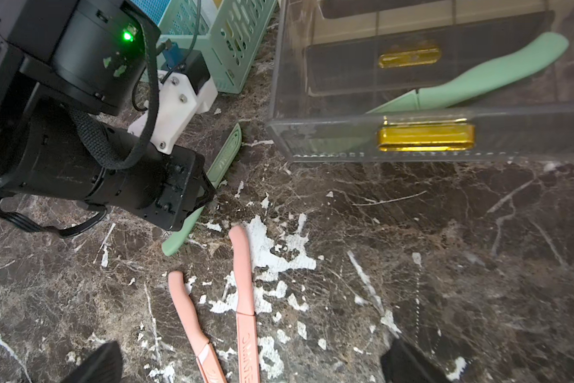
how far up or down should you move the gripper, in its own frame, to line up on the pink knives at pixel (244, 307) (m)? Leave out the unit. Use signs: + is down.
0.139
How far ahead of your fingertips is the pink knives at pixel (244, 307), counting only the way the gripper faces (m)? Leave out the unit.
0.153
